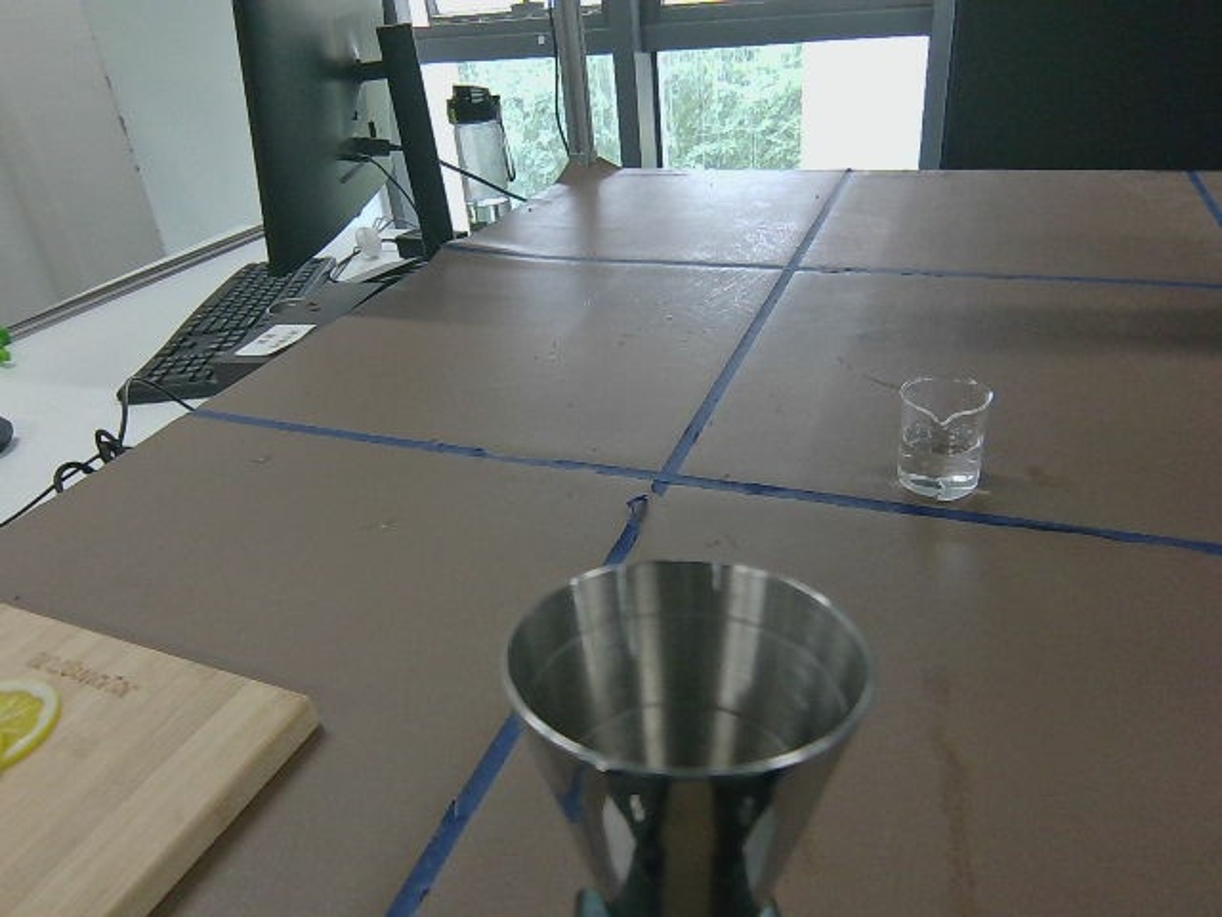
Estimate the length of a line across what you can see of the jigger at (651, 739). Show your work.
True size ≈ 6.0 cm
Edges: (527, 739), (846, 739)
Apparent size = 846 - 527 = 319 px
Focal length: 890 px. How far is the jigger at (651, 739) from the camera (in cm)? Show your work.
Distance from the camera = focal length · true size / apparent size = 890 · 6.0 / 319 = 16.7 cm
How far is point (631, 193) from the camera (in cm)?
118.3
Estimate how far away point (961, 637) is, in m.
0.419
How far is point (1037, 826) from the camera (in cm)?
33.0
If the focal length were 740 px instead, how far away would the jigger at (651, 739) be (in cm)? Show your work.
Distance from the camera = focal length · true size / apparent size = 740 · 6.0 / 319 = 13.9 cm
